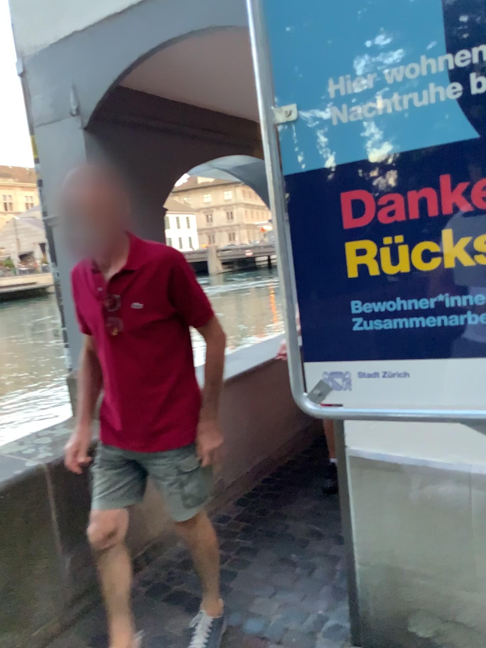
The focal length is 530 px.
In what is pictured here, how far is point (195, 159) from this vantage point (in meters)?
2.97

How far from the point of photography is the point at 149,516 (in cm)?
257

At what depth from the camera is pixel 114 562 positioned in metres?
1.81

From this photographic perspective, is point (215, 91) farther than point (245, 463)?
No

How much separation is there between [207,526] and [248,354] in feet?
5.71

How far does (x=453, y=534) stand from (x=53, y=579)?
1458 mm

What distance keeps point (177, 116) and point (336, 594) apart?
7.64ft

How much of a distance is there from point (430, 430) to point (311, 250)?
2.60 feet

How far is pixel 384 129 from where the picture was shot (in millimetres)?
1003

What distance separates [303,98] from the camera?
1052mm

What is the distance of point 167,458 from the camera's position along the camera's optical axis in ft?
5.70

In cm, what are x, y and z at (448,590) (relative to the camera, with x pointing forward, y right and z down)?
(164, 63, 84)

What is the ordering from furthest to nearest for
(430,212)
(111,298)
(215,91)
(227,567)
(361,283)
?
(215,91)
(227,567)
(111,298)
(361,283)
(430,212)

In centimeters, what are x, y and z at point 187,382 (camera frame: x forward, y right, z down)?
(172, -18, 21)

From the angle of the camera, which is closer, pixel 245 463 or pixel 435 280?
pixel 435 280

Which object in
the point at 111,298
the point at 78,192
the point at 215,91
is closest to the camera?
the point at 78,192

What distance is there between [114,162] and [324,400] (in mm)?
1755

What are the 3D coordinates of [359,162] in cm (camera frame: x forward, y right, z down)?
(103, 23, -30)

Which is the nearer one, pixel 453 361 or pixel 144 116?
pixel 453 361

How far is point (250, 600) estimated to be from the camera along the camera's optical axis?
2146 millimetres

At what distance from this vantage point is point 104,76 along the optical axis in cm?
222

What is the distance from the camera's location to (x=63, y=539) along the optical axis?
6.87 feet

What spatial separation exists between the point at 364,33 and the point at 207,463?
1.32 m
